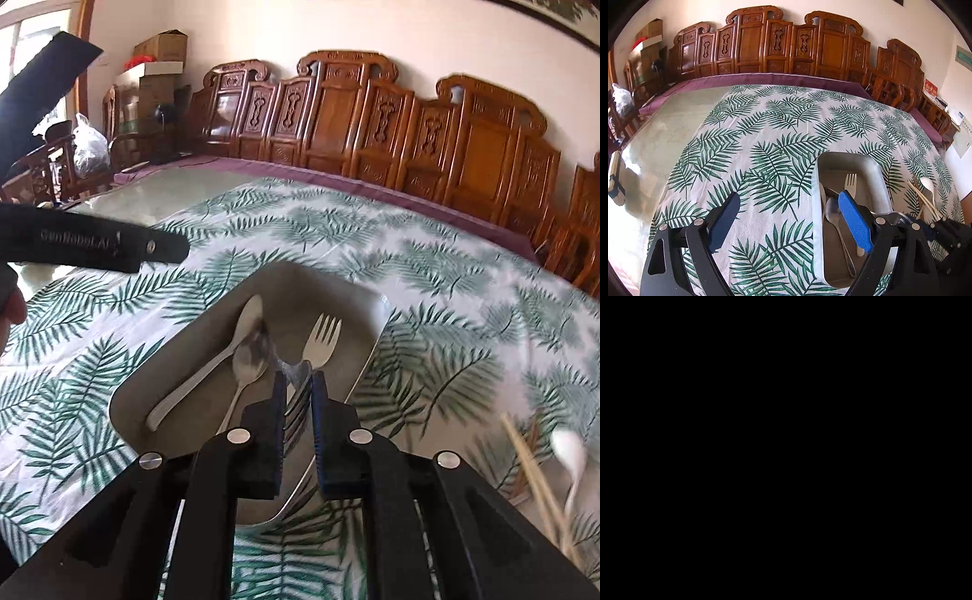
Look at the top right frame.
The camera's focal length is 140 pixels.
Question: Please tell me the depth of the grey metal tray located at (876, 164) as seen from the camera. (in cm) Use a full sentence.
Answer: The grey metal tray located at (876, 164) lies at roughly 22.1 centimeters from the camera.

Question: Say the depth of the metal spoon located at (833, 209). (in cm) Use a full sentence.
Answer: The metal spoon located at (833, 209) has a depth from the camera of 21.1 centimeters.

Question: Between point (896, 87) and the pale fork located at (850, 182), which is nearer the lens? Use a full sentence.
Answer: Comparing how far the pale fork located at (850, 182) and point (896, 87) are from the camera, the nearer is the pale fork located at (850, 182).

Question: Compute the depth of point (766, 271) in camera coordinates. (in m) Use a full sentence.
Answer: Measured from the camera, point (766, 271) is 0.145 meters away.

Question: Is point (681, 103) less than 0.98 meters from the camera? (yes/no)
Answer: yes

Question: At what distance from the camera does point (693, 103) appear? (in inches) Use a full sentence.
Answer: The distance between the lens and point (693, 103) is 17.3 inches.

